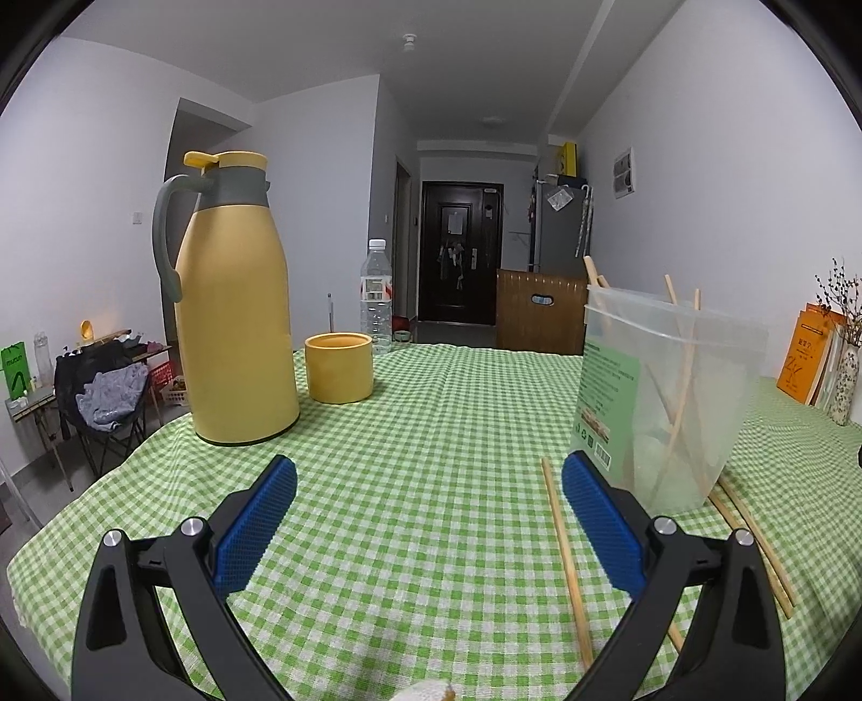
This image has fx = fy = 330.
the depth move for the yellow thermos jug to reach the yellow cup, relative to the camera, is farther
To place the container at pixel (x=663, y=399) at the yellow thermos jug, the robot would have to move it horizontally to the left in the image.
Left/right direction to push the yellow cup to the container at pixel (x=663, y=399): right.
Compared with the container at pixel (x=663, y=399), the yellow cup is, in distance from the camera, farther.
